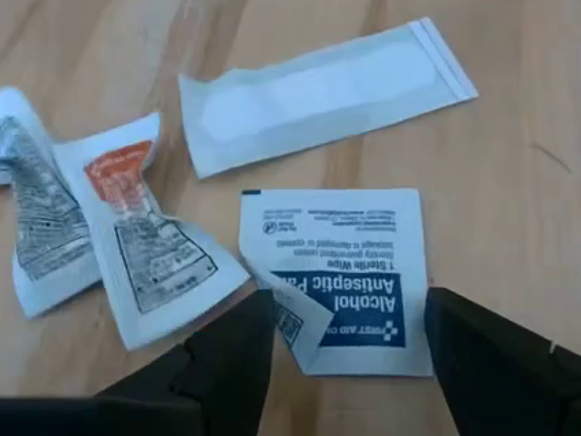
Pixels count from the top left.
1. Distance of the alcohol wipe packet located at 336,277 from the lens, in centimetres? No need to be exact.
It's roughly 11 centimetres from the lens.
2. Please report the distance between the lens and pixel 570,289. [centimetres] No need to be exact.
Looks like 11 centimetres.
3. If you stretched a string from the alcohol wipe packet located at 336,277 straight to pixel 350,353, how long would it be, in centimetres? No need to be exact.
2 centimetres
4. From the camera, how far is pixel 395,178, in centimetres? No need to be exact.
It's about 13 centimetres away.
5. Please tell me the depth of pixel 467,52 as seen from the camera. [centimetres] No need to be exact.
Pixel 467,52 sits about 14 centimetres away.
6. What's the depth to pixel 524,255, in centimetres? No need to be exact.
It's about 12 centimetres away.
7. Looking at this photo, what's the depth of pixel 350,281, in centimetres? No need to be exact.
Maybe 11 centimetres.
